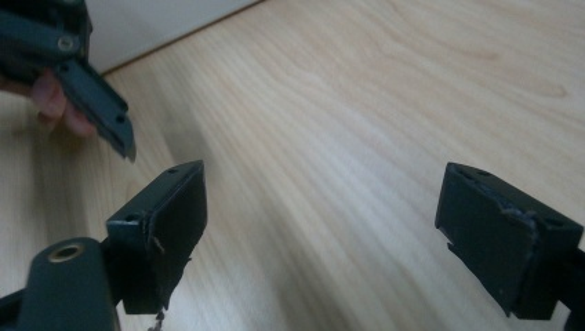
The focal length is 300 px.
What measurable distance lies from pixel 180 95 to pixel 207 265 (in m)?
0.122

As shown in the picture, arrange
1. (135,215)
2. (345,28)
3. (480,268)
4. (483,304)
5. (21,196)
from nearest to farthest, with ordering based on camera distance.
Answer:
(135,215) < (480,268) < (483,304) < (21,196) < (345,28)

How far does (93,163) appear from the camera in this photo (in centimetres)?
18.1

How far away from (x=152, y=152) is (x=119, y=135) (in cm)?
6.8

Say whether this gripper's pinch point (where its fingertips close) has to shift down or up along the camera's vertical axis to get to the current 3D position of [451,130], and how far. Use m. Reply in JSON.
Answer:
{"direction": "up", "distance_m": 0.025}

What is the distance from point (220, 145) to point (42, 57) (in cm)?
8.7

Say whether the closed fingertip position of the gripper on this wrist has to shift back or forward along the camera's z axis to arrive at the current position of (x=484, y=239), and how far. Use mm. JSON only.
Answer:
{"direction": "back", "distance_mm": 36}

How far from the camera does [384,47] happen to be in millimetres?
204

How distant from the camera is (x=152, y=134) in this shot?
188 mm

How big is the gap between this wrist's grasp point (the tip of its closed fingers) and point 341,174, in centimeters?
4.4

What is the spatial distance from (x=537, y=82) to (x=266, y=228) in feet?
0.562

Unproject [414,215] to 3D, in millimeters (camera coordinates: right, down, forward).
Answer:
(56, 23, 136)

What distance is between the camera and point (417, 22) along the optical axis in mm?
214

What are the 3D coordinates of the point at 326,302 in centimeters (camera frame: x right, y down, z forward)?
(1.4, 5.6, 12.1)

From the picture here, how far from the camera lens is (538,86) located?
0.546ft

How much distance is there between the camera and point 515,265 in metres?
0.068

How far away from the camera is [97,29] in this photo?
0.210 metres

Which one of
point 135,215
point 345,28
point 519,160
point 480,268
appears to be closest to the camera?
point 135,215

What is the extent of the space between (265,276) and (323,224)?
0.035 metres

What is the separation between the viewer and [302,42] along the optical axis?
0.721ft

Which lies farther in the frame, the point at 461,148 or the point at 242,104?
the point at 242,104

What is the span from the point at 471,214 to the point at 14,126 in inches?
10.89

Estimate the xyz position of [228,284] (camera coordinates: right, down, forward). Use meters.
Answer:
(-0.028, 0.052, 0.131)

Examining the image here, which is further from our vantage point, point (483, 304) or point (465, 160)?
point (465, 160)

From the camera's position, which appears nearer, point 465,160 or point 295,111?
point 465,160

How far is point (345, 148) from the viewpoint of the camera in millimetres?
162

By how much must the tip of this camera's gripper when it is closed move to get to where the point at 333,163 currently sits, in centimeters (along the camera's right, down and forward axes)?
(1.3, -0.7, 4.5)
